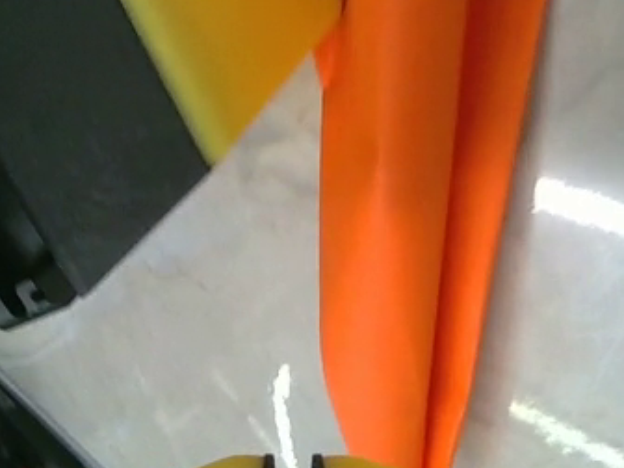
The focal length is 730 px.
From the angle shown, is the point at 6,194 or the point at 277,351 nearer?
the point at 6,194

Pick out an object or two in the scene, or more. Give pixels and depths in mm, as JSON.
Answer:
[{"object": "paper", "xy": [429, 140], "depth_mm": 118}]

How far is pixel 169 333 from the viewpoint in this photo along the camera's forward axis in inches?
9.53

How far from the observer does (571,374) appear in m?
0.13

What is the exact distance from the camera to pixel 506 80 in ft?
0.37

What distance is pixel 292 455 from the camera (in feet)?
0.71

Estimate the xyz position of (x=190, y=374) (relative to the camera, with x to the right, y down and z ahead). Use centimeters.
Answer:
(-4.1, 4.7, 24.3)

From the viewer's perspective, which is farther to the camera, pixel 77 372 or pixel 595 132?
pixel 77 372

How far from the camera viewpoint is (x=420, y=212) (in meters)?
0.12

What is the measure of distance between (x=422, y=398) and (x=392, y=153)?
5.3 centimetres

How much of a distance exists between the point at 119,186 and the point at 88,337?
0.20m

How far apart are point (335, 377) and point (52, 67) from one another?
8.5cm

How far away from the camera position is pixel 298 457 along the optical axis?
8.49 inches

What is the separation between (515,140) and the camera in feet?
0.39

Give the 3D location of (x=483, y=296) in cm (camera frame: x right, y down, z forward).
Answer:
(3.1, 1.1, 13.3)

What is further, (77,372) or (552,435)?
(77,372)

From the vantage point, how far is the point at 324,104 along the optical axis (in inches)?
5.61

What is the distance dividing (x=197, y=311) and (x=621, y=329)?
132 mm
